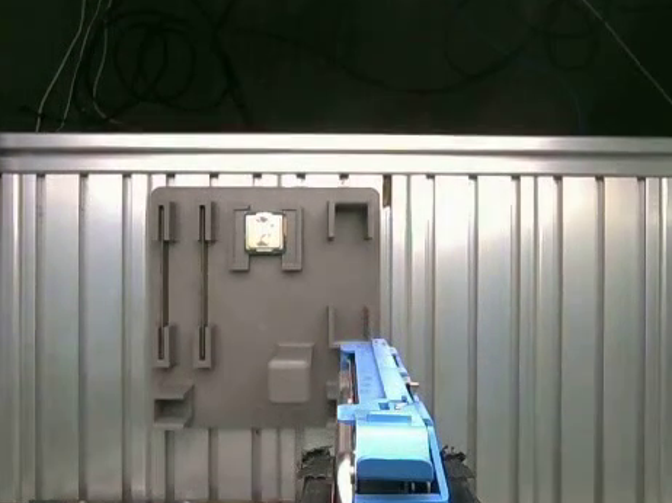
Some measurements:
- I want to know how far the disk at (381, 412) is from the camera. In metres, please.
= 0.152
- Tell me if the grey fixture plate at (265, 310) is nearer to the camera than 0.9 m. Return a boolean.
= True
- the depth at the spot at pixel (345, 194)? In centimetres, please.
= 52.3
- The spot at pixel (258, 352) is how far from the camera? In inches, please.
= 20.4
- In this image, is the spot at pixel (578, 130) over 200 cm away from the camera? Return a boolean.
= False
